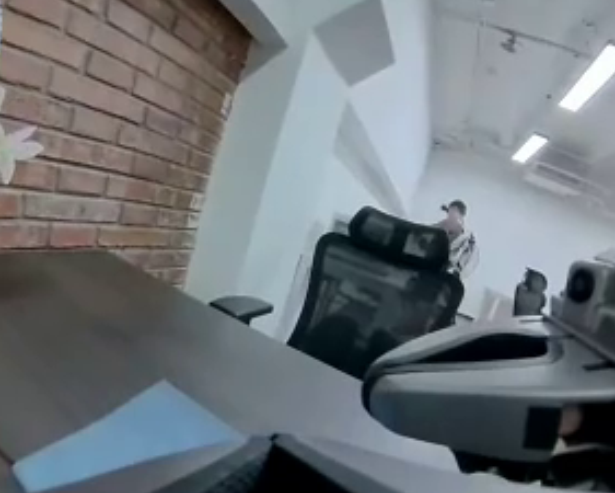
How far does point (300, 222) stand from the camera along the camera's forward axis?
1232mm

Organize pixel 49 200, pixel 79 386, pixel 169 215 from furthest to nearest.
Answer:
pixel 169 215
pixel 49 200
pixel 79 386

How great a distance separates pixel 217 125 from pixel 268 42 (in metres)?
0.295

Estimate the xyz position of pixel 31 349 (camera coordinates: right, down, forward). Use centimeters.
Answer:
(-29.2, 10.5, 27.0)

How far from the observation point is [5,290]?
1.146 feet

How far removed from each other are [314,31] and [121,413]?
1.046 metres

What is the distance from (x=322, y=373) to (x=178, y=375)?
0.728 ft

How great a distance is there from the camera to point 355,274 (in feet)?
3.765

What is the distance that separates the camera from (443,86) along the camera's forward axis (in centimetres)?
418.3

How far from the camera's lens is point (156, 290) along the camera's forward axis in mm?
564

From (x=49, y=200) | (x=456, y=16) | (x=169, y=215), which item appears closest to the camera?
(x=49, y=200)

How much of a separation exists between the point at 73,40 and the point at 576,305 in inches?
30.74

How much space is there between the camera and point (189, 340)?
16.98 inches

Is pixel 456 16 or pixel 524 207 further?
pixel 524 207

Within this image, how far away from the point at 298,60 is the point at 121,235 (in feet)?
2.263

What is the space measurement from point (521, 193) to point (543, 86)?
1.634 metres

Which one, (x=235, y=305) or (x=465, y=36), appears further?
(x=465, y=36)

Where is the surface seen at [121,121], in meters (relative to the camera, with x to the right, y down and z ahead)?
(-0.401, -0.285, 0.645)

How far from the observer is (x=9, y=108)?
0.417 metres

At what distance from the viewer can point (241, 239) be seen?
95.7 centimetres

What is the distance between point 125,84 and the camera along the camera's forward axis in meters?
0.624

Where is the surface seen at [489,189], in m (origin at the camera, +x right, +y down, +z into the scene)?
(2.666, -0.862, 4.634)

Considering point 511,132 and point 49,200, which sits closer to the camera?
point 49,200
